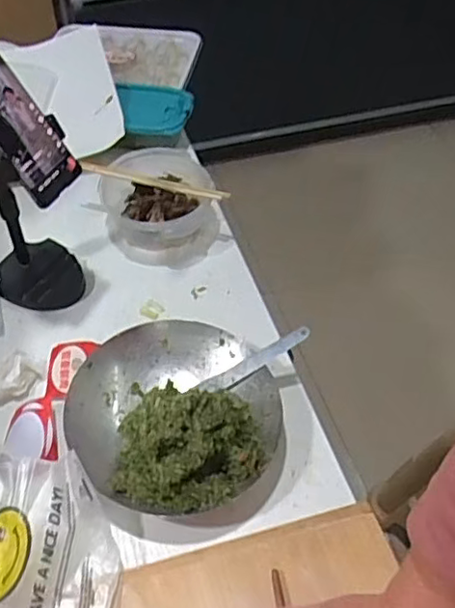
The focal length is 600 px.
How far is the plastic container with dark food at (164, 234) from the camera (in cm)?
84.2
